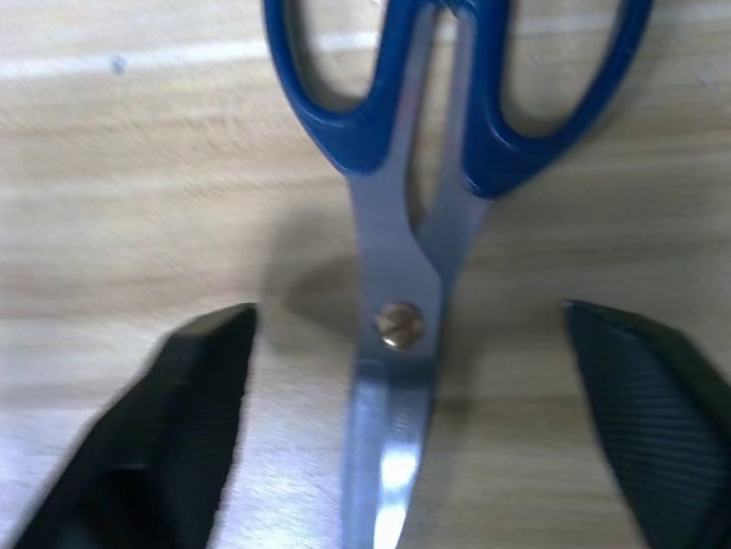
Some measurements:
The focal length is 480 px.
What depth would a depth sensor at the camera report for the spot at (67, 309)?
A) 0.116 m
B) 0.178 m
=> A
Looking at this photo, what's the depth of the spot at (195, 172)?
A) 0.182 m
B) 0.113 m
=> B
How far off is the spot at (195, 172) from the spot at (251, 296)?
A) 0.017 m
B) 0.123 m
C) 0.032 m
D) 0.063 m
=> C
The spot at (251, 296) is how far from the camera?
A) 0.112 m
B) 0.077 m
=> A
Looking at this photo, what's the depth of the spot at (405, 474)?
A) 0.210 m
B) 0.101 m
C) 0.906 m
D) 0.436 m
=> B
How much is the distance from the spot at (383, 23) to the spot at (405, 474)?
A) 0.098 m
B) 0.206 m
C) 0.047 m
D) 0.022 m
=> A
